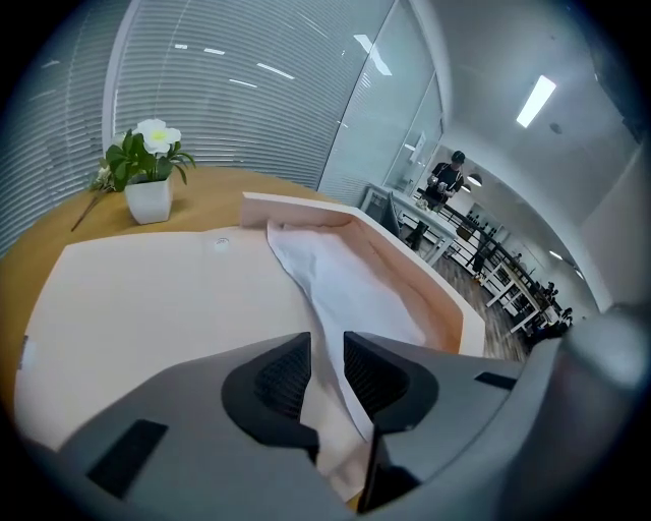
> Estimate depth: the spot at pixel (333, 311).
167 mm
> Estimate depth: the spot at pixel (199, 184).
324 mm
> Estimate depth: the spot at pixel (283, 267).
196 mm
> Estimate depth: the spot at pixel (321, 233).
276 mm
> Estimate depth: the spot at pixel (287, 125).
628 mm
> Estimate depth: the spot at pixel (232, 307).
135 mm
